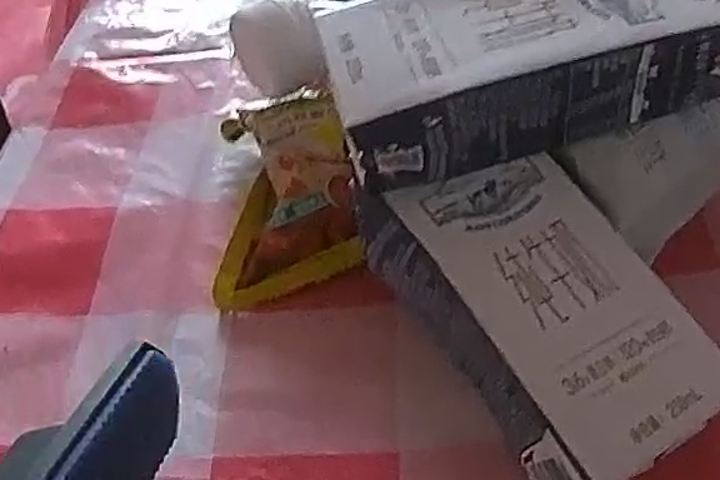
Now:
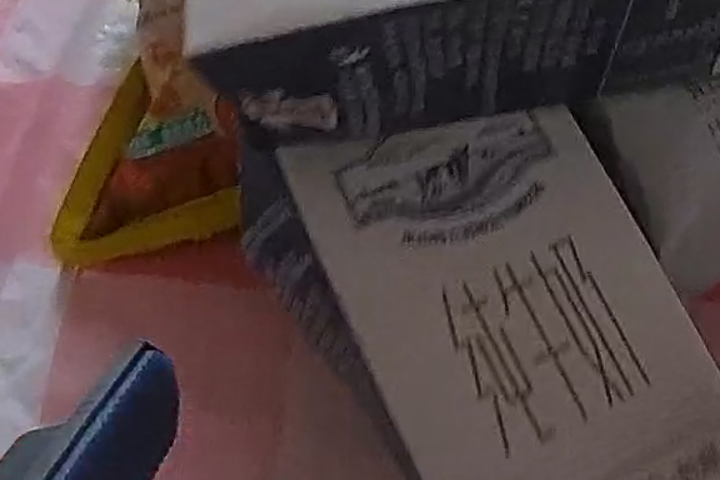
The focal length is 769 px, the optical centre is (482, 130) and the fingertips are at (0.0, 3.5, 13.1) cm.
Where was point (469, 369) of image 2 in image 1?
[515, 289]
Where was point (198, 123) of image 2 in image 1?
[318, 199]
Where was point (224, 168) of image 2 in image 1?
[339, 228]
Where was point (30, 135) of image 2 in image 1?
[178, 236]
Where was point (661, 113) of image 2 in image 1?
[604, 150]
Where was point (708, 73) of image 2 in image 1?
[627, 122]
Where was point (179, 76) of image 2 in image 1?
[304, 170]
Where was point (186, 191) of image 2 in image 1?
[312, 248]
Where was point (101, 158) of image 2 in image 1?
[242, 240]
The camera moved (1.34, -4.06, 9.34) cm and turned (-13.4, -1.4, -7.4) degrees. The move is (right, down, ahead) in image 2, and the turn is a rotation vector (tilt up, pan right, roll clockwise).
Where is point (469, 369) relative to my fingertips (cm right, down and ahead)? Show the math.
Same point in image 1: (515, 289)
Lens distortion: small
Corrected for the turn = (515, 289) rotated by (13.4, 1.4, 7.4) degrees = (524, 112)
Parallax in y = 112 - 369 = -257 px
Pixels from centre = 112 - 130 = -18 px
Depth = (focal length × move down - pixels from centre × move ahead) / parallax = (769 × (-4.06) - (-18) × 9.34) / (-257) = (-3122.14 - (-168.12)) / (-257) = -2954.02 / (-257) = 11.5 cm
Right of the camera = (x - centre x) × depth / focal length = (469 - 482) × 11.5 / 769 = -0.2 cm
Down from the camera = (y - centre y) × depth / focal length = (369 - 130) × 11.5 / 769 = 3.6 cm
Offset = (right, down, depth) - fingertips = (-0.2, 3.6, 11.5) - (0.0, 3.5, 13.1) = (-0.2, 0.1, -1.6) cm
Between the fingers? yes
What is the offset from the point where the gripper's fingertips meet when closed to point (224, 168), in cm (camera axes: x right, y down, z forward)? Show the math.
Same point in image 1: (339, 228)
Lens distortion: small
Corrected for the turn = (339, 228) rotated by (13.4, 1.4, 7.4) degrees = (359, 30)
Parallax in y = 30 - 168 = -138 px
Pixels from centre = 30 - 130 = -100 px
Depth = (focal length × move down - pixels from centre × move ahead) / parallax = (769 × (-4.06) - (-100) × 9.34) / (-138) = (-3122.14 - (-934)) / (-138) = -2188.14 / (-138) = 15.9 cm
Right of the camera ≈ -5.6 cm
Down from the camera ≈ 0.8 cm
Offset = (right, down, depth) - fingertips = (-5.6, 0.8, 15.9) - (0.0, 3.5, 13.1) = (-5.6, -2.7, 2.8) cm
Between the fingers? no
